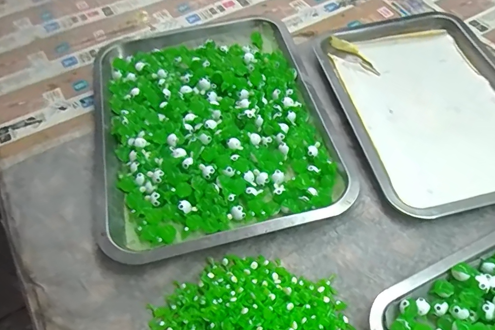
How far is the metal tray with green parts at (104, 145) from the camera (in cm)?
46.4
